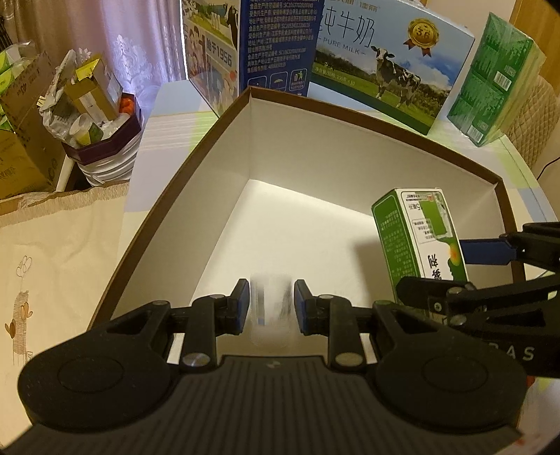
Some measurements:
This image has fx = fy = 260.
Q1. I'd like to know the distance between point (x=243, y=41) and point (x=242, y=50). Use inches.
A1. The distance is about 0.4 in.

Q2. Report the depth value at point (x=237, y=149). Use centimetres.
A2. The depth is 21.4 cm.

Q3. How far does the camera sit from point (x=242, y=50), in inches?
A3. Roughly 8.1 in from the viewpoint.

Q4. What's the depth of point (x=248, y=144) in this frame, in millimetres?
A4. Roughly 236 mm from the viewpoint.

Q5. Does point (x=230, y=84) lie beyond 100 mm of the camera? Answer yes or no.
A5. Yes

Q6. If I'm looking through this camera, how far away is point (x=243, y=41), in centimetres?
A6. That's 19.7 cm.

